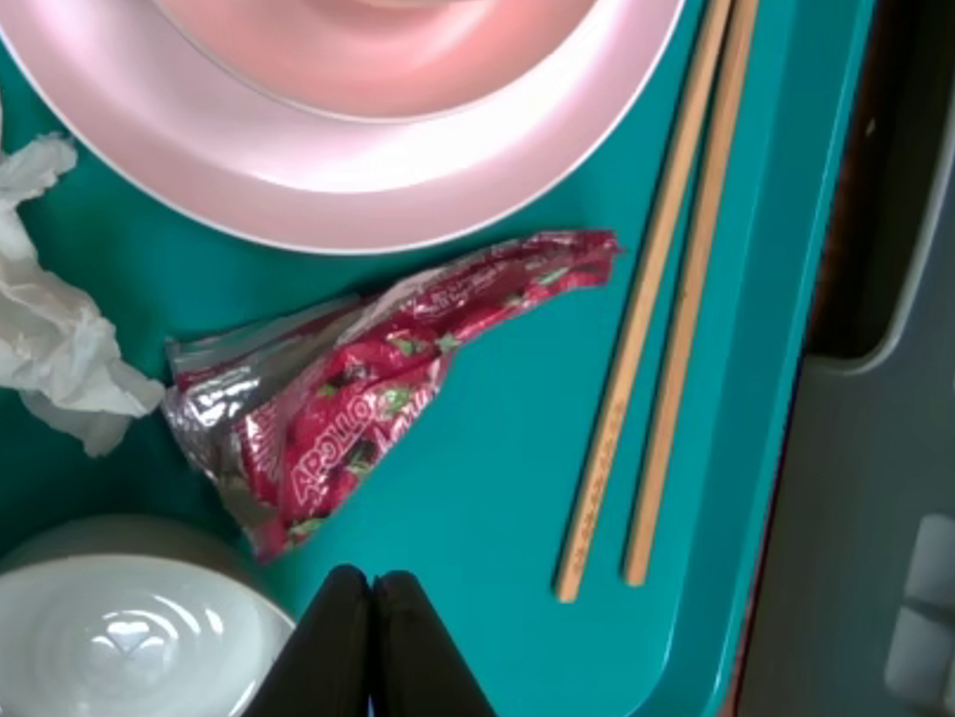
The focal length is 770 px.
<question>How far is the pink plate located at (358, 60) from where the picture was taken? Round it.</question>
<answer>20 centimetres.</answer>
<question>aim check on the red snack wrapper located at (306, 389), tolerance 5 centimetres
Write 1 for yes and 0 for no.</question>
<answer>1</answer>
<question>Compute the distance along the gripper's forward axis from the finger tips to the red snack wrapper located at (306, 389). Round it.</question>
<answer>9 centimetres.</answer>
<question>how much to move the arm left or right and up or down so it lines up with the pink plate located at (358, 60)
Round it.</question>
<answer>0 centimetres left; 5 centimetres up.</answer>
